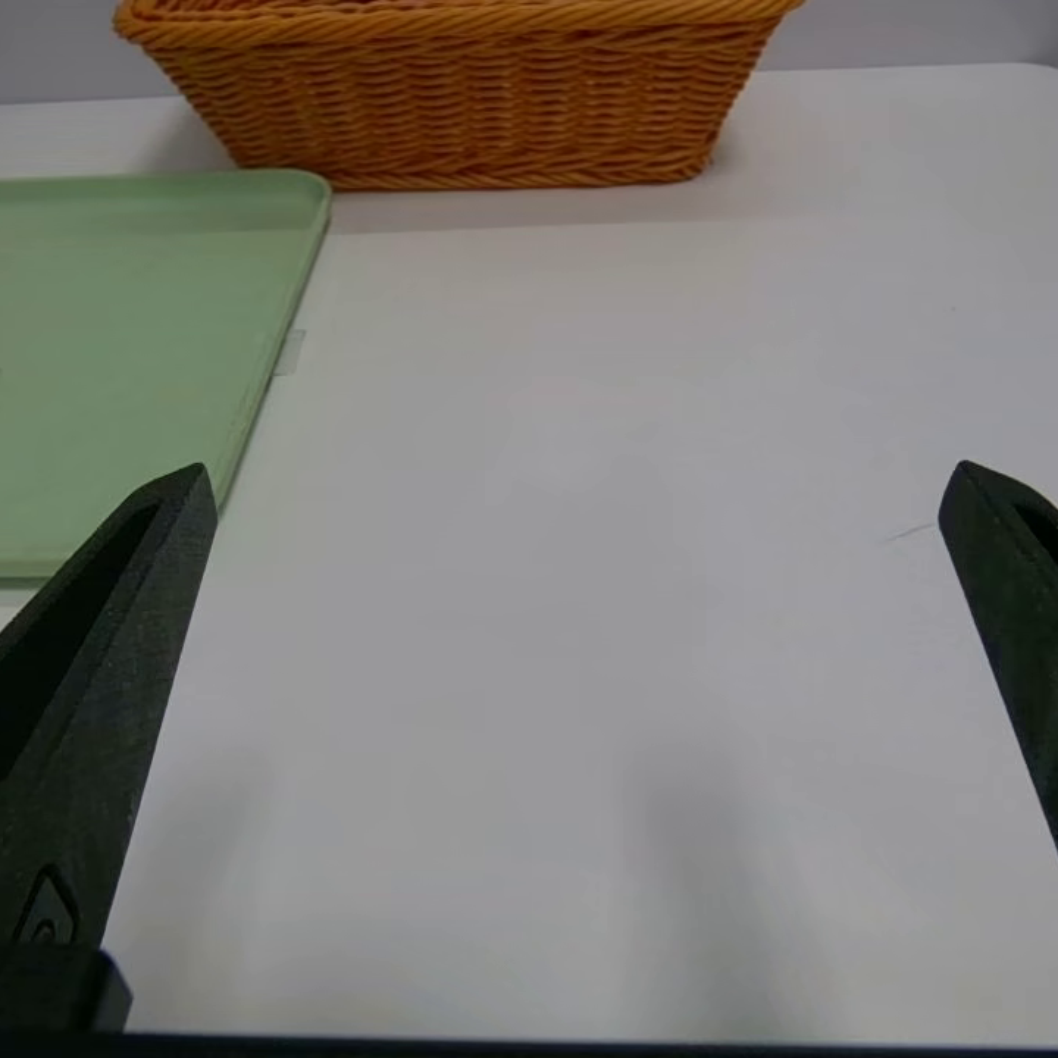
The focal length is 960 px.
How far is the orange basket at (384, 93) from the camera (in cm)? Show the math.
Actual size ≈ 23.8 cm
Opposite edges: (184, 94), (735, 94)
Apparent size = 735 − 184 = 551 px
Depth = focal length × actual size ÷ apparent size = 960 × 23.8 ÷ 551 = 41.5 cm
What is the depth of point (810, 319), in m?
0.351
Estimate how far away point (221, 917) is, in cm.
19.3
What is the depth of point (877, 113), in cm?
50.0
